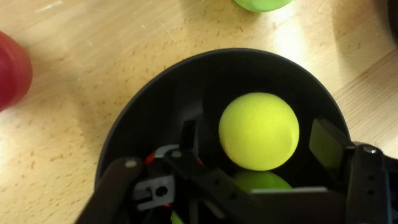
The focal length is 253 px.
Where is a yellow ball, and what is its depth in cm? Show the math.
Pixel: (259, 131)
Opposite edges: (218, 131), (299, 131)
Apparent size = 299 - 218 = 81 px
Real size ~ 5.8 cm
Depth = focal length * real size / apparent size = 253 * 5.8 / 81 = 18.1 cm
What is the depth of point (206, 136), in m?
0.208
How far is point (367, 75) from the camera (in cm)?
26.3
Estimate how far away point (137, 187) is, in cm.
10.0
